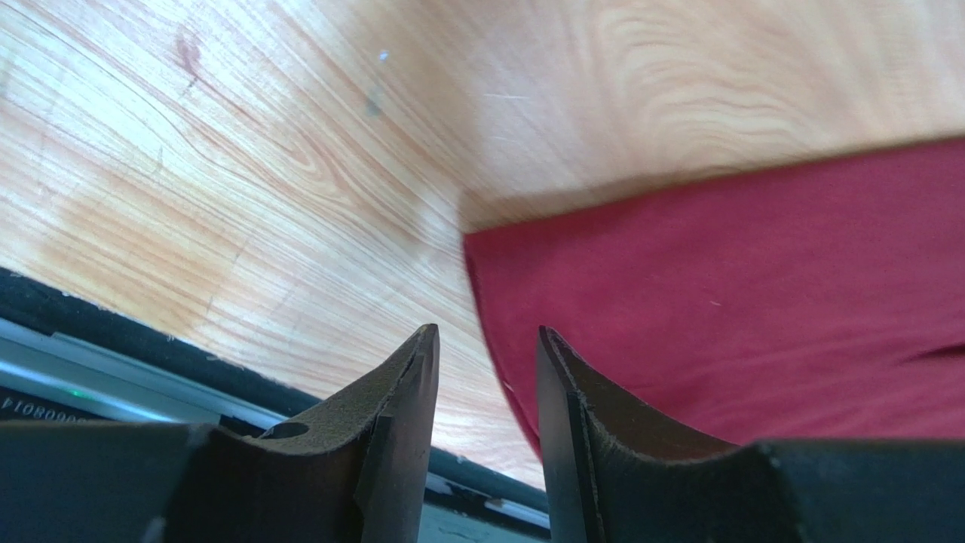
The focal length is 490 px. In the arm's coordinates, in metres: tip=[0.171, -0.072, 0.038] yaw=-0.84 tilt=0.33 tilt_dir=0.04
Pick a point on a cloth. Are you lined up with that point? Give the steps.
Cloth: pixel (752, 292)
Going straight down, the gripper lands at: (468, 276)
Offset right in the picture ≈ 0.120 m
Offset up in the picture ≈ -0.022 m
Picture right, in the arm's axes = (cos(yaw), sin(yaw)) = (cos(-0.84), sin(-0.84)) = (0.667, -0.745)
Picture up, in the arm's axes = (-sin(yaw), cos(yaw)) = (0.745, 0.667)
Move = offset right · picture right + offset up · picture up = 0.120 · (0.667, -0.745) + (-0.022) · (0.745, 0.667) = (0.064, -0.104) m
New position = tip + move = (0.171, -0.072) + (0.064, -0.104) = (0.235, -0.176) m
Length of the move = √(0.064² + (-0.104)²) = 0.122 m
Lined up (within 0.02 m)? 0.122 ≥ 0.02, so no
